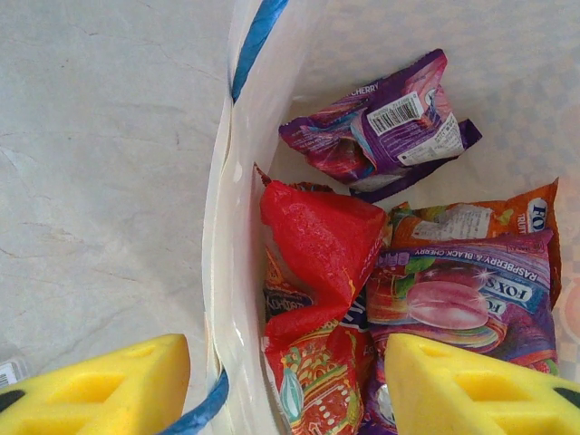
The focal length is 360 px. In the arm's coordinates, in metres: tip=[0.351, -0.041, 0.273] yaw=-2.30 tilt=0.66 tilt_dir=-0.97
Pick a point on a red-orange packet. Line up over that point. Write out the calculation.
Red-orange packet: pixel (526, 213)
Spot straight below the gripper: (238, 305)
Gap right in the picture ≈ 0.203 m
Gap up in the picture ≈ 0.067 m
Picture right, in the arm's axes = (cos(yaw), sin(yaw)) = (cos(-2.30), sin(-2.30)) = (-0.666, -0.746)
Picture up, in the arm's axes = (-sin(yaw), cos(yaw)) = (0.746, -0.666)
Move = gap right × picture right + gap up × picture up = 0.203 × (-0.666, -0.746) + 0.067 × (0.746, -0.666) = (-0.085, -0.196) m
Goal = tip + move = (0.351, -0.041) + (-0.085, -0.196) = (0.266, -0.237) m
Distance to move = √((-0.085)² + (-0.196)²) = 0.214 m
Lined up to begin with (within 0.02 m)? 0.214 ≥ 0.02, so no
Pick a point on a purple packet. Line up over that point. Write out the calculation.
Purple packet: pixel (391, 131)
Spot straight below the gripper: (238, 305)
Gap right in the picture ≈ 0.098 m
Gap up in the picture ≈ 0.123 m
Picture right, in the arm's axes = (cos(yaw), sin(yaw)) = (cos(-2.30), sin(-2.30)) = (-0.666, -0.746)
Picture up, in the arm's axes = (-sin(yaw), cos(yaw)) = (0.746, -0.666)
Move = gap right × picture right + gap up × picture up = 0.098 × (-0.666, -0.746) + 0.123 × (0.746, -0.666) = (0.026, -0.155) m
Goal = tip + move = (0.351, -0.041) + (0.026, -0.155) = (0.377, -0.196) m
Distance to move = √(0.026² + (-0.155)²) = 0.157 m
Lined up to begin with (within 0.02 m)? 0.157 ≥ 0.02, so no
